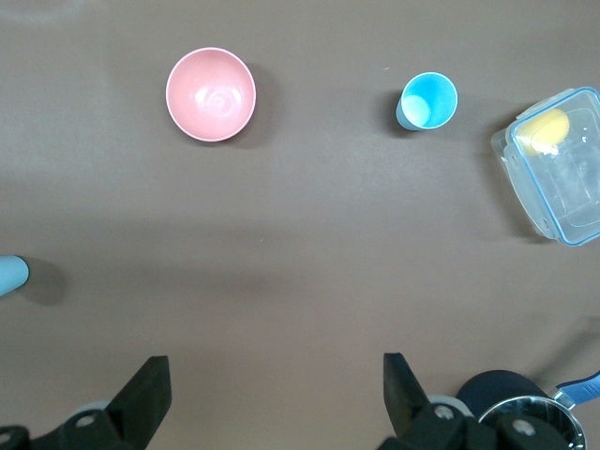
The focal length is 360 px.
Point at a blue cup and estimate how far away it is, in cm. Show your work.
Pixel: (427, 103)
Edge pixels: (426, 72), (426, 129)
Apparent size = 129 − 72 = 57 px
Real size ≈ 8.2 cm
Depth = focal length × real size ÷ apparent size = 360 × 8.2 ÷ 57 = 51.8 cm
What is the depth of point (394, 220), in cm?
59.2
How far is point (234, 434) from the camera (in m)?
0.657
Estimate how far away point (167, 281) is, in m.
0.622
